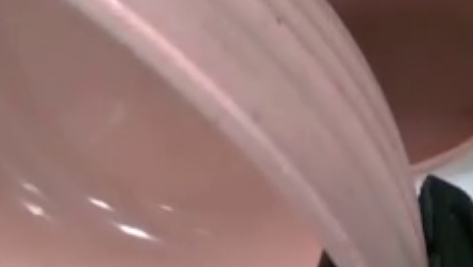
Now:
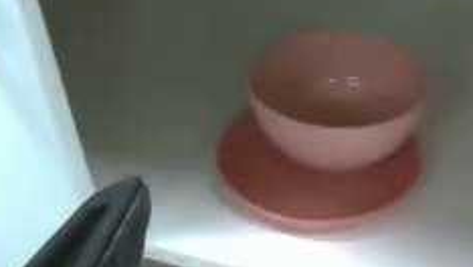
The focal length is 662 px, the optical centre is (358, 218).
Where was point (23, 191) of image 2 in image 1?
out of view
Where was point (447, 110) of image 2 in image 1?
out of view
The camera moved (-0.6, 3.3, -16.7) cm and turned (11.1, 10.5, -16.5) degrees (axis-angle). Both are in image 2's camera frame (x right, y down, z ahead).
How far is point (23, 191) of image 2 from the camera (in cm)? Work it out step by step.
Same point in image 1: out of view, so can't triangulate
Depth by eye ≈ 43.0 cm
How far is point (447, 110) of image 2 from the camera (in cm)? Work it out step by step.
Same point in image 1: out of view, so can't triangulate
Depth by eye ≈ 58.5 cm
